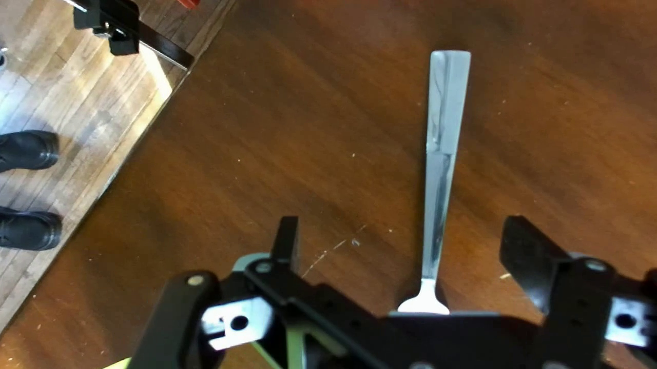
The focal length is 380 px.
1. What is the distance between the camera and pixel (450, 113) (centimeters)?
Looks like 18.5 cm.
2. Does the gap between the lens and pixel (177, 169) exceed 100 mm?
Yes.
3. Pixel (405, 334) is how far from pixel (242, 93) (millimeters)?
~167 mm
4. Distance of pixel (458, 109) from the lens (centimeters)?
Close to 18.4 cm.
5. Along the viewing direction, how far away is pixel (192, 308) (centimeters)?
Roughly 9.5 cm from the viewpoint.
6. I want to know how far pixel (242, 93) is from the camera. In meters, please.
Pixel (242, 93) sits about 0.209 m away.
